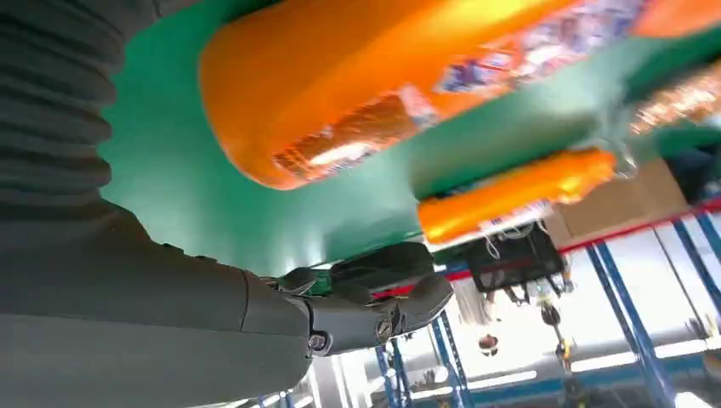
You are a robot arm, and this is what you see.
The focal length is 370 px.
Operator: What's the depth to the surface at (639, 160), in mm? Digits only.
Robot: 685
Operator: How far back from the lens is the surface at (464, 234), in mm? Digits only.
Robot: 546
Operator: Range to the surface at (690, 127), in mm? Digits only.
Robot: 561
